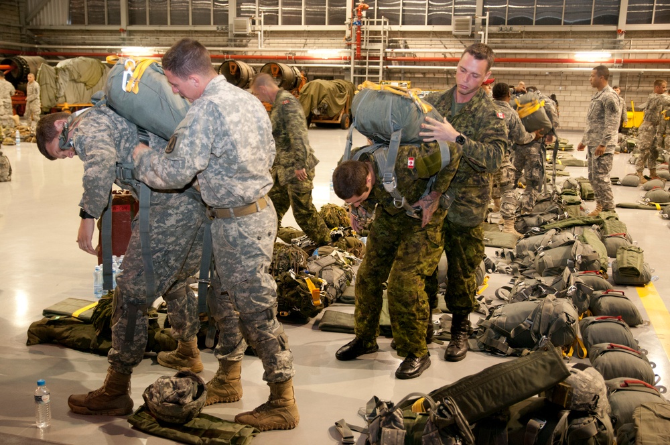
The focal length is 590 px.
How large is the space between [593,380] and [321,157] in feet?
36.0

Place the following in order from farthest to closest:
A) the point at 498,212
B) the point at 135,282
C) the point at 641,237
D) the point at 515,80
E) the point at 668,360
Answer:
the point at 515,80 → the point at 498,212 → the point at 641,237 → the point at 668,360 → the point at 135,282

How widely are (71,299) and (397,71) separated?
66.9 feet

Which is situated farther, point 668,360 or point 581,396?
point 668,360

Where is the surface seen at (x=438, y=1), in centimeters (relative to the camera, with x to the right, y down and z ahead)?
(402, -857, 2280)

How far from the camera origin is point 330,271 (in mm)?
5406

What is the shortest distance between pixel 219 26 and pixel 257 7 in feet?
6.06

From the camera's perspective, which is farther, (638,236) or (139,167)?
(638,236)

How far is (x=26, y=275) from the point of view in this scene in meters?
5.71

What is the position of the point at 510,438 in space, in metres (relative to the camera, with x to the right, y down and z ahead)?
(0.81, 0.99, 2.70)

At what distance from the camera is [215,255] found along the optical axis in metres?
3.15

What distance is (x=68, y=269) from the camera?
595cm

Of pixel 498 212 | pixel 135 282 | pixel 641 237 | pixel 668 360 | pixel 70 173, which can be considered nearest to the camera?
pixel 135 282

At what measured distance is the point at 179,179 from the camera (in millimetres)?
2822

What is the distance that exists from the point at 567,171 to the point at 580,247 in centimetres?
770

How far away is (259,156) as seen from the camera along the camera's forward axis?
9.96ft

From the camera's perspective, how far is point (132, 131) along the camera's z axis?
10.8 feet

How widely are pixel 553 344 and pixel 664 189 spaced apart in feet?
26.8

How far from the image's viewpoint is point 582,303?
4750 mm

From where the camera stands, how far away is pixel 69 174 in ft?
37.5

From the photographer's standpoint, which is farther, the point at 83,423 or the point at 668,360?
the point at 668,360

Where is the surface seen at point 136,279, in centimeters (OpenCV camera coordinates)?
(-109, 31, 322)

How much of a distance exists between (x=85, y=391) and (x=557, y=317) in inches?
123
